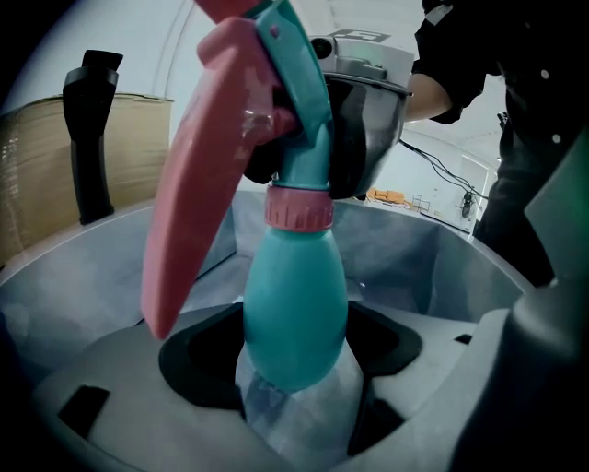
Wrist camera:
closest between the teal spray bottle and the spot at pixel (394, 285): the teal spray bottle
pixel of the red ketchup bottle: not in frame
